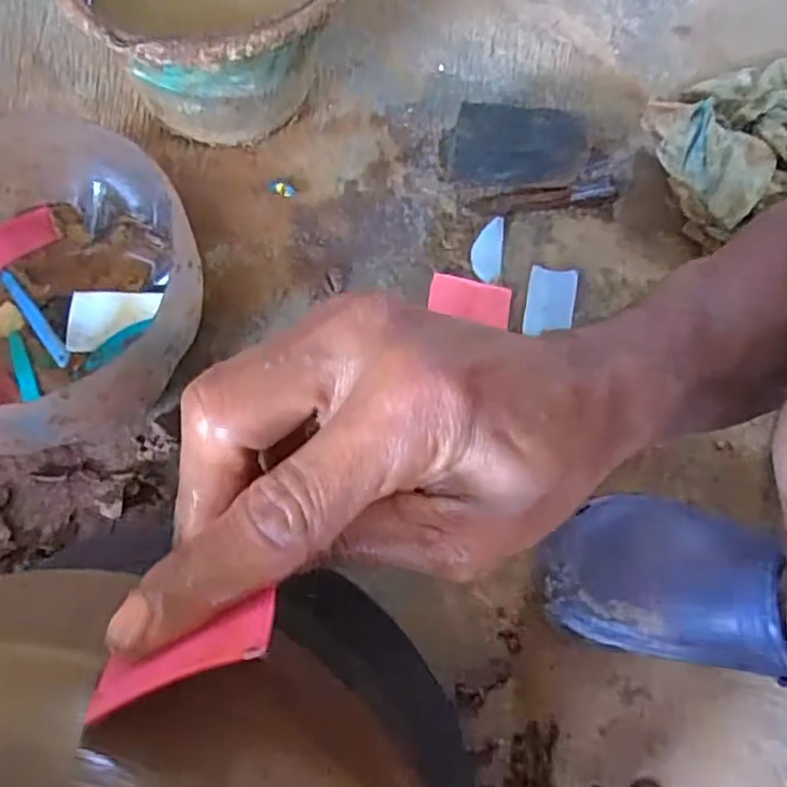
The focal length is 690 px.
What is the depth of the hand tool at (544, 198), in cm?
65.0
